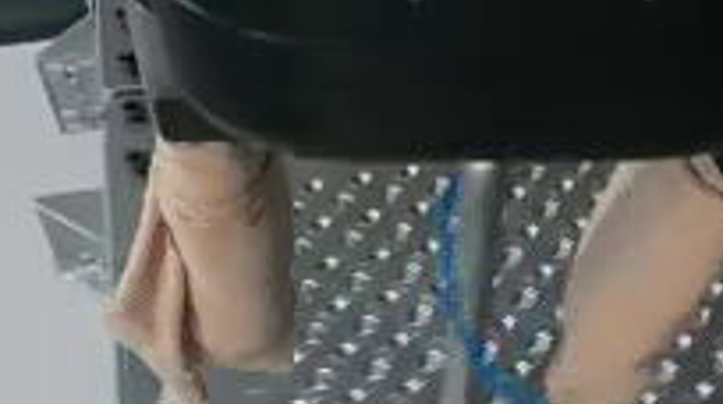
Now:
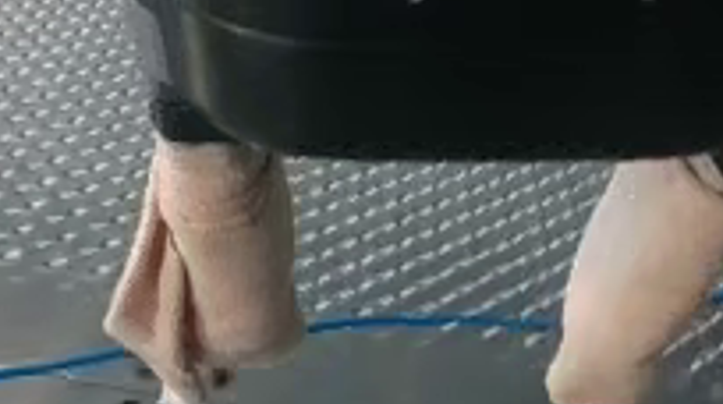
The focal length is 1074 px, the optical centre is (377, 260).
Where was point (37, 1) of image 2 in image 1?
out of view
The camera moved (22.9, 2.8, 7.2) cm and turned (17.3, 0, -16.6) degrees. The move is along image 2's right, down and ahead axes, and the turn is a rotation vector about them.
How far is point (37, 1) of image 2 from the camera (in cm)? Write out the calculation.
In image 1: out of view, so can't triangulate
Estimated depth: about 67.4 cm
